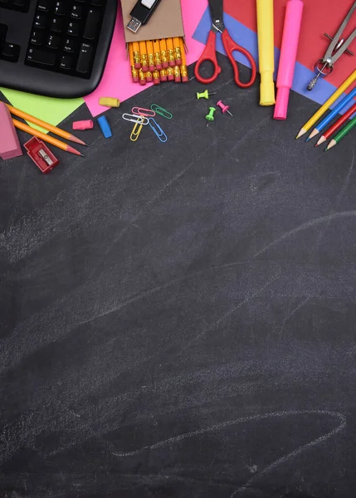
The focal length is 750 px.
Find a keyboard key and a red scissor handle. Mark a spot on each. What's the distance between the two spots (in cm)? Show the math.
Keyboard key: at (85, 58), depth ≈ 88.8 cm
Red scissor handle: at (229, 53), depth ≈ 91.9 cm
Gap across the image ≈ 17.4 cm
Depth gap = 91.9 - 88.8 = 3.1 cm
Distance = √(gap across the image² + depth gap²) = √(17.4² + 3.1²) = 17.7 cm
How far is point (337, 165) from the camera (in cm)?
92.0
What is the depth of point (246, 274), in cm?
91.7
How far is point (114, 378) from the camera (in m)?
0.912
